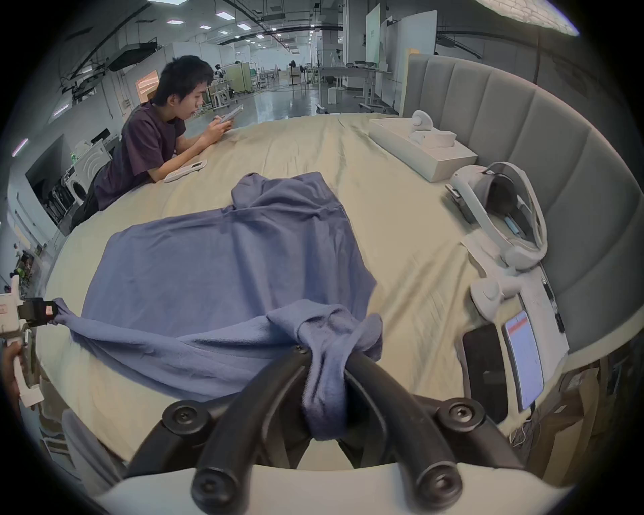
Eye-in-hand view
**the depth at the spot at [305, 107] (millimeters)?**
2627

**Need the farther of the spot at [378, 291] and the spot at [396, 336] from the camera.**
spot at [378, 291]

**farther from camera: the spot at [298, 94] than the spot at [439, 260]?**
Yes.

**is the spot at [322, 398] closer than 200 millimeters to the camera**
Yes.

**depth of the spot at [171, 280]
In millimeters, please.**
253

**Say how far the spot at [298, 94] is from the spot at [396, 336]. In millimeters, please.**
5257

